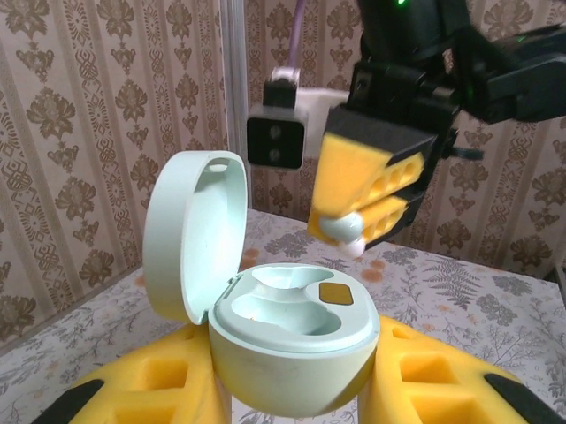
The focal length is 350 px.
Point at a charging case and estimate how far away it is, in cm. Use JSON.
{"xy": [292, 336], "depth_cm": 6.5}
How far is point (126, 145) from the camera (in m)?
0.622
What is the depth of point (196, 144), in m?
0.783
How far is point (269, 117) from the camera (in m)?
0.233
